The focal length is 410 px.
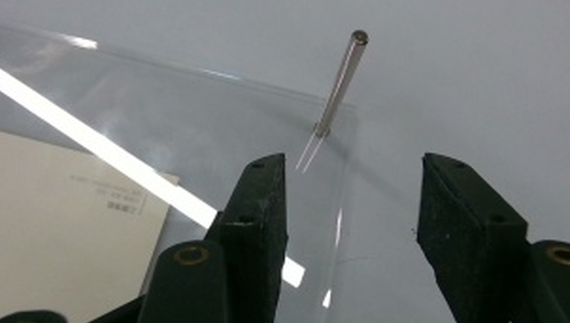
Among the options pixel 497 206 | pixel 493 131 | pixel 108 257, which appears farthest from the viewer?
pixel 493 131

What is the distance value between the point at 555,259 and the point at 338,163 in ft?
0.424

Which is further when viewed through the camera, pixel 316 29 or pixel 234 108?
pixel 316 29

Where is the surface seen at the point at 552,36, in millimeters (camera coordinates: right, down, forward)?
(162, -76, 234)

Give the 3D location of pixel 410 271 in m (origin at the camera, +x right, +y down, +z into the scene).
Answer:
(0.055, 0.048, 0.176)

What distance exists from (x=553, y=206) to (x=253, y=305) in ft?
0.602

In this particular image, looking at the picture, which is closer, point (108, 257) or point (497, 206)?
point (497, 206)

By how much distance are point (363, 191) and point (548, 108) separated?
12.2 cm

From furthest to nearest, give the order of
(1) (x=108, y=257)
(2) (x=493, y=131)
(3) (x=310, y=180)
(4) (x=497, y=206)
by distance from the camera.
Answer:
1. (2) (x=493, y=131)
2. (3) (x=310, y=180)
3. (1) (x=108, y=257)
4. (4) (x=497, y=206)

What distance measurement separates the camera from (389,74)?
211mm

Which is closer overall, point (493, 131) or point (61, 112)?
point (61, 112)

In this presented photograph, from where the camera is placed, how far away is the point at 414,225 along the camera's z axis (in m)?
0.184

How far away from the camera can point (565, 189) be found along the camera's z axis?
19.9 centimetres

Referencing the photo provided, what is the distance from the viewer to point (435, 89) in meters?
0.211

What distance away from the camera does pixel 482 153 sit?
0.201 metres

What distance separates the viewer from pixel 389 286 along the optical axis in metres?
0.173

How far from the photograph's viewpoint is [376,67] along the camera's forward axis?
0.693ft

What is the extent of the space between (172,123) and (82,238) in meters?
0.059

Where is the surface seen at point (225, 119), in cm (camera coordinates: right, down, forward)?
(-2.7, -1.9, 19.2)

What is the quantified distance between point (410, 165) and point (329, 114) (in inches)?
1.95

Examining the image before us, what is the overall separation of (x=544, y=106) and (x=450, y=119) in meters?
0.060

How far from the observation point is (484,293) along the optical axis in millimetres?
71

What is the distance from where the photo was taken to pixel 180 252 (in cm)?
7.1
